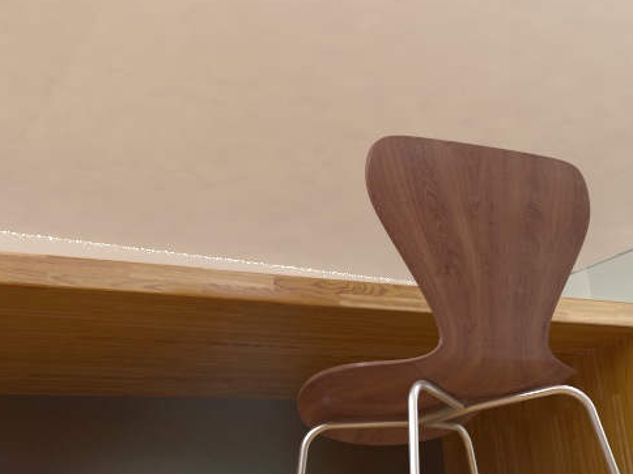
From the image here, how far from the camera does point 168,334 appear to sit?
1.99m

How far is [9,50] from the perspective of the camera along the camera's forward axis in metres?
6.04

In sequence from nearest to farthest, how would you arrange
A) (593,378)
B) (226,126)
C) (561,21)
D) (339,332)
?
1. (339,332)
2. (593,378)
3. (561,21)
4. (226,126)

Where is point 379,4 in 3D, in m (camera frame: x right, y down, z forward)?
(0.33, -1.19, 5.90)

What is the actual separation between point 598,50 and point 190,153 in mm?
2607

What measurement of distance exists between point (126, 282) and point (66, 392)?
0.71 metres

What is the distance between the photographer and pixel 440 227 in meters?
1.57

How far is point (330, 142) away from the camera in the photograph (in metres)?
7.36

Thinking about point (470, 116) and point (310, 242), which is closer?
point (470, 116)

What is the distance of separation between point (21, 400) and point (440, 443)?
39.8 inches

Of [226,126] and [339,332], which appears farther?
[226,126]

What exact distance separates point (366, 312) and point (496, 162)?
43 cm

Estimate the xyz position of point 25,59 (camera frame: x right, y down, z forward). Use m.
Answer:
(-1.55, -0.95, 6.15)

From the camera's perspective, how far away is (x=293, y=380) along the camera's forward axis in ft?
7.99

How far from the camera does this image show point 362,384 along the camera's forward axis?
1.58 meters

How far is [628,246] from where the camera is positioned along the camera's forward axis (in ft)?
30.5

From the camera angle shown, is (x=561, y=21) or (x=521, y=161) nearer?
(x=521, y=161)

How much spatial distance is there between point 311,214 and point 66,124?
2.18 m

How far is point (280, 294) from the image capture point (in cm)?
186

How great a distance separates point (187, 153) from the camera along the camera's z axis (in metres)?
7.35

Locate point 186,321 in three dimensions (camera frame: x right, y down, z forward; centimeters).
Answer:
(-21, 14, 192)

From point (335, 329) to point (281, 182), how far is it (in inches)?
230

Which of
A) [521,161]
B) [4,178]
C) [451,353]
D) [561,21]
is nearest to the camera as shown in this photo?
[451,353]
